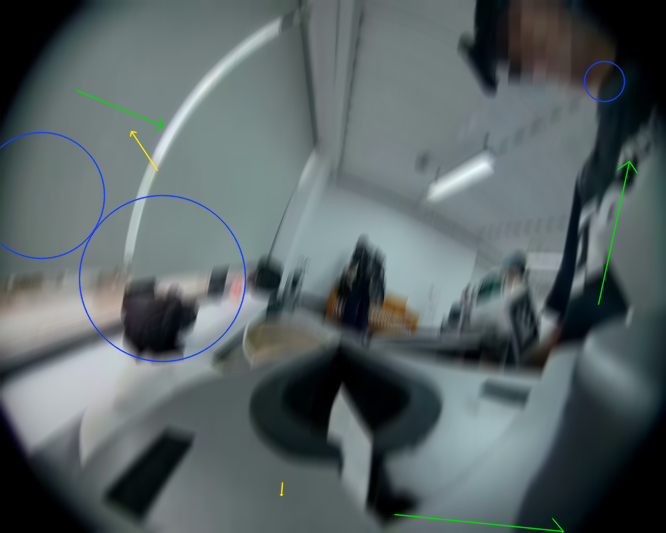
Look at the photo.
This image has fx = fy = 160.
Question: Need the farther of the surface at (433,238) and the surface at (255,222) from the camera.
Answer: The surface at (433,238) is the more distant one.

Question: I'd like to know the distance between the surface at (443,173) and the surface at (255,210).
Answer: It's about 8.7 feet.

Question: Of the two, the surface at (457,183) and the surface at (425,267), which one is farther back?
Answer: It would be the surface at (425,267).

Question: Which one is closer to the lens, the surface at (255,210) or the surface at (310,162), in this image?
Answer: The surface at (255,210) is in front.

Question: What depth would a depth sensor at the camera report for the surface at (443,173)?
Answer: 6.3 feet.

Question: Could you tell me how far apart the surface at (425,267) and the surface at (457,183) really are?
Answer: It comes to 6.4 feet.

